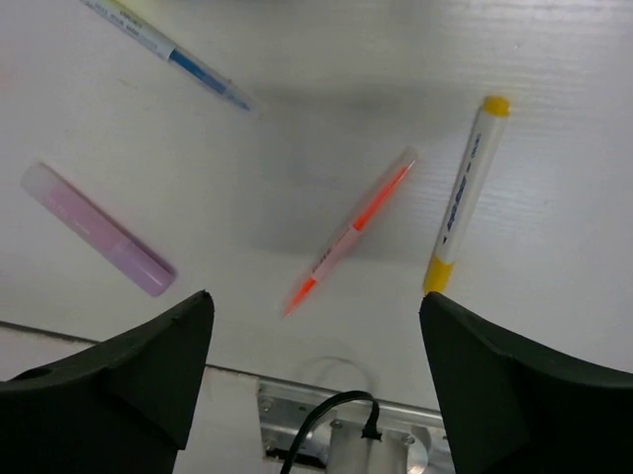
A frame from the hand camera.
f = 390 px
Question: In the real world, how wide is the thin pink highlighter pen at column 46, row 188? Report lengths in centimetres. Roughly is fine. Number only.
Answer: 2

Question: Which sits further from the lens, the thin pink highlighter pen at column 46, row 188 or the translucent red pen at column 397, row 173?
Answer: thin pink highlighter pen

Question: What's the physical length of the thin pink highlighter pen at column 46, row 188? Report lengths in centimetres. Roughly is fine. Number only.
Answer: 12

